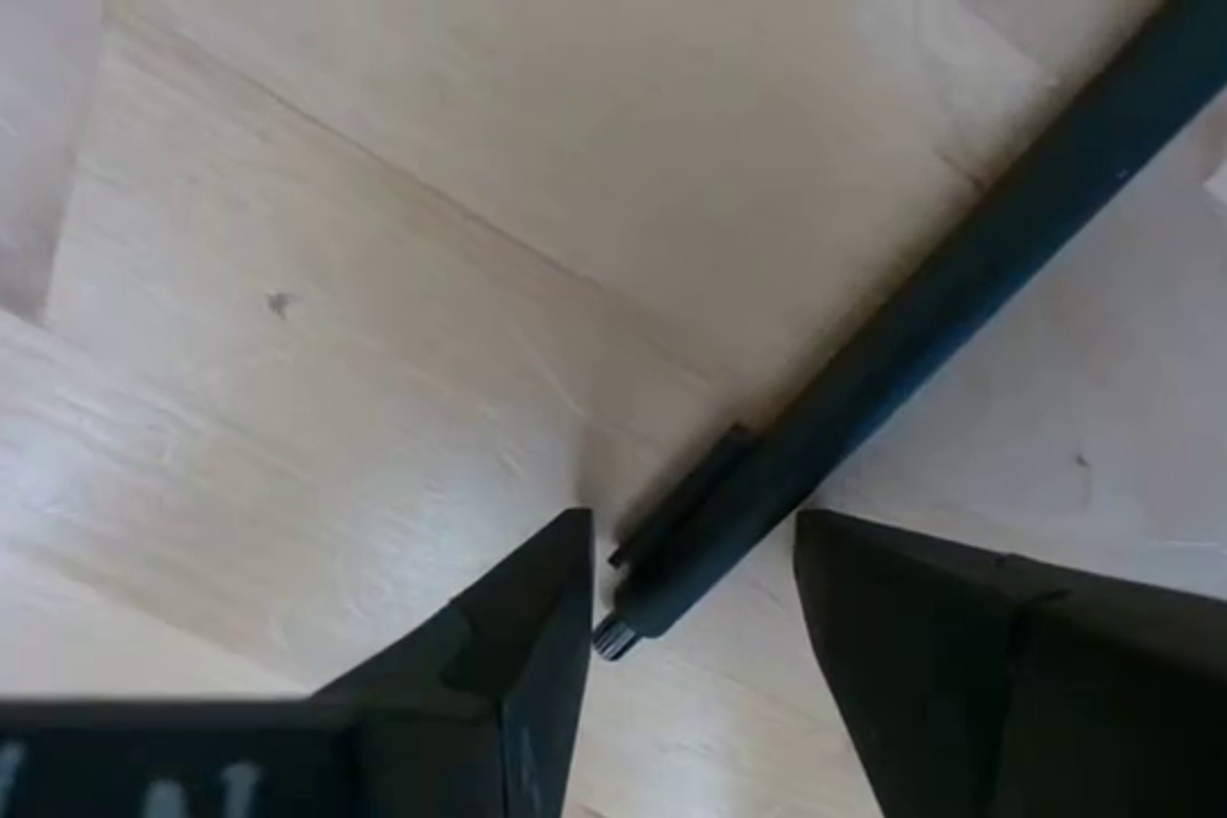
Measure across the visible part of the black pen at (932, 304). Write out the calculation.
Physical span ≈ 1.0 cm
Endpoints: (907, 279), (966, 339)
Span in pixels = √((966 - 907)² + (339 - 279)²) = 84 px
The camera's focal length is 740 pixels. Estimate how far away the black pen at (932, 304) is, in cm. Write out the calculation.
Depth = focal length × physical span / span in pixels = 740 × 1.0 / 84 = 8.8 cm
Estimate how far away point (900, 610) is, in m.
0.078
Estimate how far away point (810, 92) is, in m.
0.076
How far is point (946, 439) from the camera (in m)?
0.094
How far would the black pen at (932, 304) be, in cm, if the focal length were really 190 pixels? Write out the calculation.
Depth = focal length × physical span / span in pixels = 190 × 1.0 / 84 = 2.3 cm
